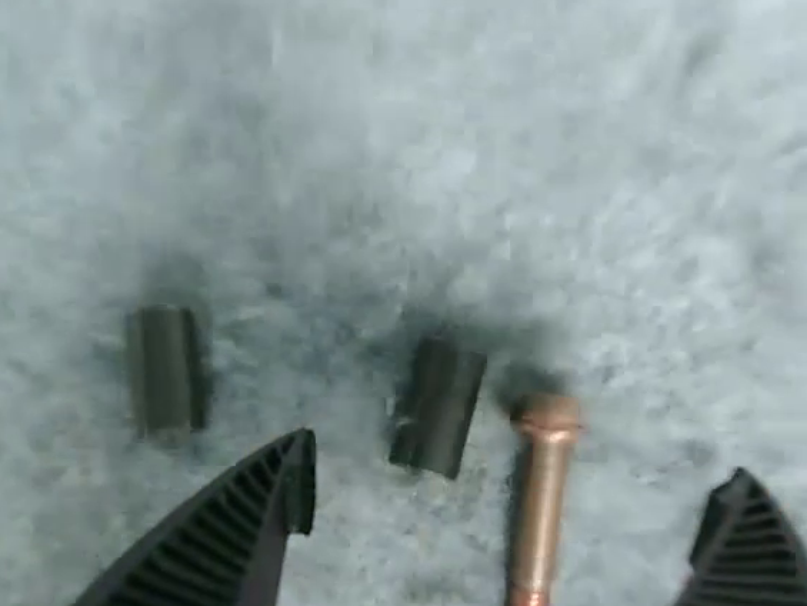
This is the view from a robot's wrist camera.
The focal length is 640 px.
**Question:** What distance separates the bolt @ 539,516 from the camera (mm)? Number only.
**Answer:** 152

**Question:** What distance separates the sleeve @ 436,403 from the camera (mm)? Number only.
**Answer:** 157

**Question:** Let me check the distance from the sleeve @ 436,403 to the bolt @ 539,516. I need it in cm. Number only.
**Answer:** 3.5

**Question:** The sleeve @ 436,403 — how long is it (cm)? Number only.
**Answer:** 3.6

